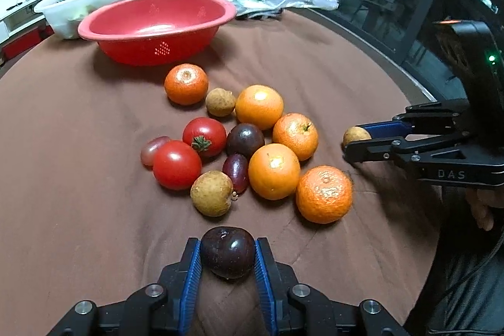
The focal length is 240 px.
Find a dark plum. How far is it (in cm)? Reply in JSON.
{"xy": [227, 252], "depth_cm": 12.0}
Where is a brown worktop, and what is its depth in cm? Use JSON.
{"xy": [43, 170], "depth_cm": 17.5}
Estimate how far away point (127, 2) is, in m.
0.275
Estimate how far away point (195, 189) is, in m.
0.159
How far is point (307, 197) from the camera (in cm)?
16.0
